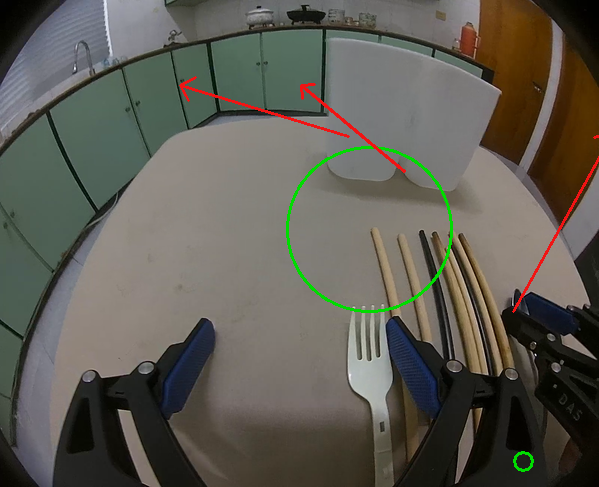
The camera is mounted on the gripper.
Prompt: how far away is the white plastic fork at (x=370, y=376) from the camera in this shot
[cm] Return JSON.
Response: {"answer_cm": 10.0}

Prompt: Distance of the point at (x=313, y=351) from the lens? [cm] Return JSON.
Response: {"answer_cm": 11.0}

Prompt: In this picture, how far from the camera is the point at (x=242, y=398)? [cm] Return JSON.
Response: {"answer_cm": 9.5}

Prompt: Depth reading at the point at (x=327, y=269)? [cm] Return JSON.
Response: {"answer_cm": 14.1}

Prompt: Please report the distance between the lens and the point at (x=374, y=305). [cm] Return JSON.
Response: {"answer_cm": 12.5}

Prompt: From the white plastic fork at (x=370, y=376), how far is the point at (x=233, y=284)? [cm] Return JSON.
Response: {"answer_cm": 9.4}

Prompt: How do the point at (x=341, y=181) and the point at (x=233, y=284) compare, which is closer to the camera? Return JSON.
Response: {"answer": "point at (x=233, y=284)"}

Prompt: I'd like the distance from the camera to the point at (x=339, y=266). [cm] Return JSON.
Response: {"answer_cm": 14.2}

